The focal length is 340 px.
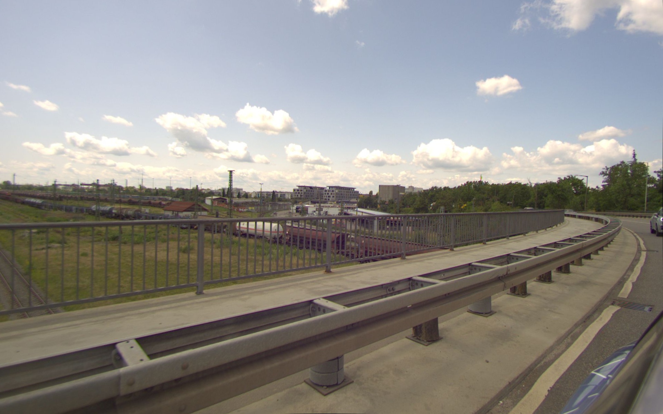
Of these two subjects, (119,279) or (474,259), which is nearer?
(474,259)

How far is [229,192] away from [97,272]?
2816cm

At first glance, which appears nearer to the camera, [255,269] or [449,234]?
[449,234]

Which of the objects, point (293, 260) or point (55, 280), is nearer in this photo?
point (55, 280)

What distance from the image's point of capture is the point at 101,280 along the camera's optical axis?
1453 inches

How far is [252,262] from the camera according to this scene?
49532mm

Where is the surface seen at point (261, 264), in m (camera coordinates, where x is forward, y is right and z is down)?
(48.53, -9.28, 8.42)

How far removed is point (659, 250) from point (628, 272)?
6.55 m

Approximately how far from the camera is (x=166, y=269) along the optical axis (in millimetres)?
43709

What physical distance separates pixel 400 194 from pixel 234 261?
32043 mm

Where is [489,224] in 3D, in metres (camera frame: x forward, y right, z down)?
(11.21, 5.30, 0.68)

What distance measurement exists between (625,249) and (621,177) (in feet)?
225

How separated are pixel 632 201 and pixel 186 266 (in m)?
79.9

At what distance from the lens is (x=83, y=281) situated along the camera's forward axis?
35.9m

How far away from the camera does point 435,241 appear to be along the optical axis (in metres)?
8.68

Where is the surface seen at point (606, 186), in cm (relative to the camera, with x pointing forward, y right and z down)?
(6749, 5497, -306)

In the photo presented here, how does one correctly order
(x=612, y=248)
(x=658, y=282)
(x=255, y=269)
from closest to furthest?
(x=658, y=282) < (x=612, y=248) < (x=255, y=269)

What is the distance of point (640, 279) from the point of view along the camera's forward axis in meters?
6.87

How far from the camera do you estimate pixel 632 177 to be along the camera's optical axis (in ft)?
198

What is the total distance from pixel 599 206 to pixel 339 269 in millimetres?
62799

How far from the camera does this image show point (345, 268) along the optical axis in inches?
1854

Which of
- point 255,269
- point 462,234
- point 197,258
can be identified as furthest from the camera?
point 197,258

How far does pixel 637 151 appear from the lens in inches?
2394
